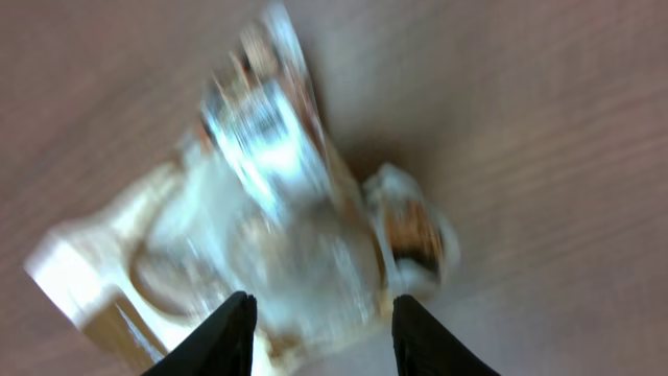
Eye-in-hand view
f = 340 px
1. Estimate the camera's range to the spot at (265, 98).
Options: 113.2 centimetres | 15.5 centimetres | 58.3 centimetres | 30.0 centimetres
15.5 centimetres
2. I want to know how far the spot at (622, 206) is from the camera.
Options: 18.1 centimetres | 9.6 centimetres
18.1 centimetres
3. How far from the spot at (323, 18) is the spot at (265, 98)?
Options: 16.4 centimetres | 9.4 centimetres | 5.4 centimetres | 3.1 centimetres
5.4 centimetres
4. If I'm looking through this camera, how far away is the spot at (442, 75)?
Options: 17.3 centimetres | 32.7 centimetres
17.3 centimetres
5. Give the 3D distance separating the spot at (442, 75) and the spot at (453, 219).
Options: 15.9 centimetres | 3.8 centimetres | 7.8 centimetres
7.8 centimetres
6. How far does the camera sit from the spot at (572, 101)?
Options: 10.6 centimetres | 6.5 centimetres | 17.1 centimetres
17.1 centimetres
7. Give me the range from the camera to the spot at (323, 18).
Options: 9.0 centimetres | 32.4 centimetres | 17.1 centimetres
17.1 centimetres
8. Tell me how far into the scene the spot at (453, 219) sits, measured from the camera.
Options: 18.8 centimetres | 9.3 centimetres
18.8 centimetres
